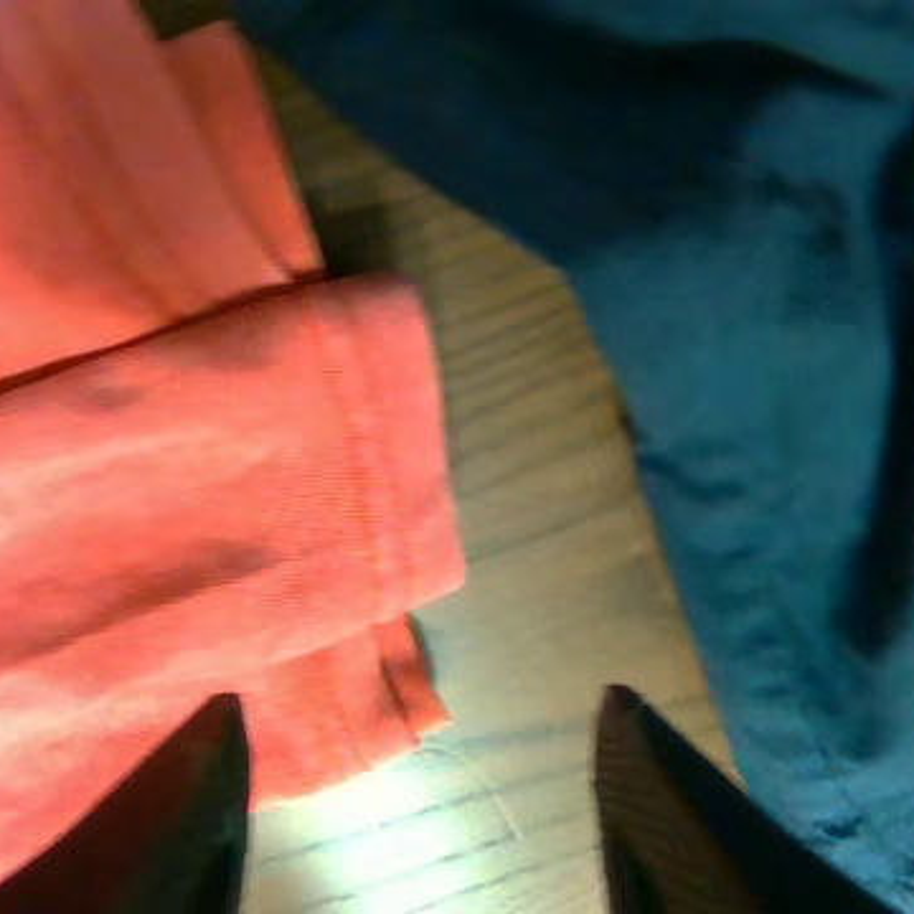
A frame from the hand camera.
You're trying to reach the red garment at 13,516. Move left or right?
(A) left (B) right
Answer: A
vertical gripper-frame offset to the navy garment at 872,201?
(A) 4.9 centimeters down (B) 4.9 centimeters up
Answer: B
What's the left-right separation from the fingertips to the navy garment at 872,201?
(A) 8.9 centimeters right (B) 8.9 centimeters left
Answer: A
How far ahead, along the approach direction, is the red garment at 13,516 from the gripper fingers?
(A) 8.2 centimeters (B) 5.4 centimeters (C) 12.3 centimeters
Answer: B
How far ahead along the tool axis is the navy garment at 872,201 from the TCP?
(A) 9.6 centimeters (B) 15.4 centimeters
Answer: A
